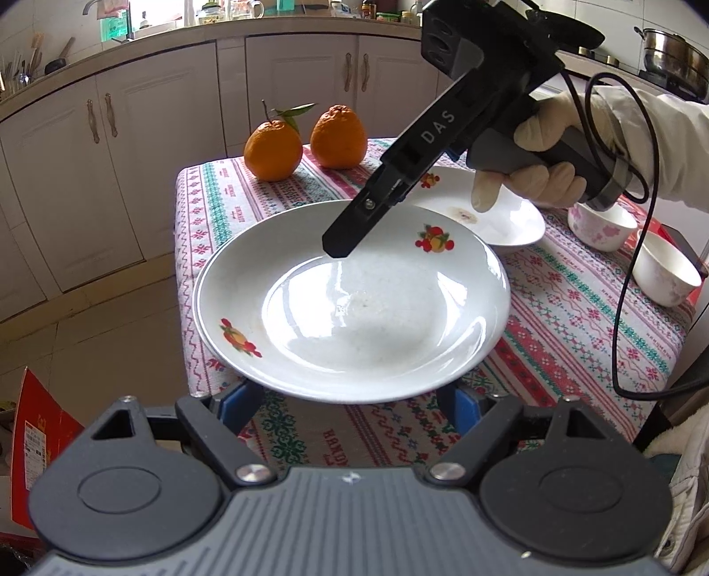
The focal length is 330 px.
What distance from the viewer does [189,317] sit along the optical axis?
231mm

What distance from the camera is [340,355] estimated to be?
176 millimetres

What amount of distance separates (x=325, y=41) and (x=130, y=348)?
1.160m

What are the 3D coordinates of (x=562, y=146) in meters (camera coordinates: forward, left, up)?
(0.170, -0.141, 0.100)

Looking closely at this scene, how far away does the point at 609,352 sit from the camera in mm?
215

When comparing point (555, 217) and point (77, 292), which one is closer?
point (555, 217)

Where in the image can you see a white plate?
(355, 309)

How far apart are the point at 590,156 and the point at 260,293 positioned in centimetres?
24.0

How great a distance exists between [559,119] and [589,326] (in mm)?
180

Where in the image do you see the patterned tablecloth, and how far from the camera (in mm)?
(575, 309), 254 mm

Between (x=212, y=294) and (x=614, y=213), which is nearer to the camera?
(x=212, y=294)

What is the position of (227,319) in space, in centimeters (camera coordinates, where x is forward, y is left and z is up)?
(16.3, 6.4, -1.1)

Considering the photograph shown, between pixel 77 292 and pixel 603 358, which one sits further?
pixel 77 292

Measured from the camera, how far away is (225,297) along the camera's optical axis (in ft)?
0.569

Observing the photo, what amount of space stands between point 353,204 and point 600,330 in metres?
0.246

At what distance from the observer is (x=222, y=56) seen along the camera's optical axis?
28.23 inches

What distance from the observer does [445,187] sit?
392 millimetres

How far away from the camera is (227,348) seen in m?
0.139

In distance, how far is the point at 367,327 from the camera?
188 mm
